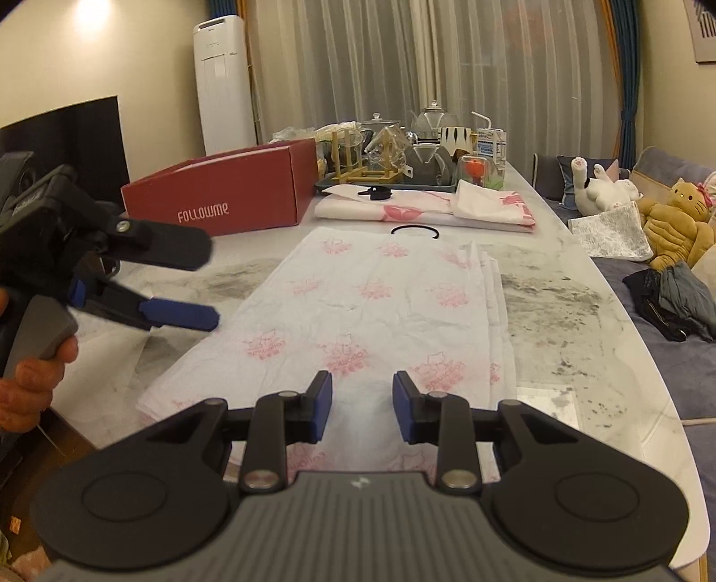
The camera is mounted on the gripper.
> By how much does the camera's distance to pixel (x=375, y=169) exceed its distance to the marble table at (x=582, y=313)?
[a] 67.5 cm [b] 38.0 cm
[b] 38.0 cm
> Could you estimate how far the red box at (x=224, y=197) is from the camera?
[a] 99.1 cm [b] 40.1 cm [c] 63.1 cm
[b] 40.1 cm
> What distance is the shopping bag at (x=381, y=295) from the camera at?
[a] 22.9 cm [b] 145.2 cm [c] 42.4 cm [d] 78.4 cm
[a] 22.9 cm
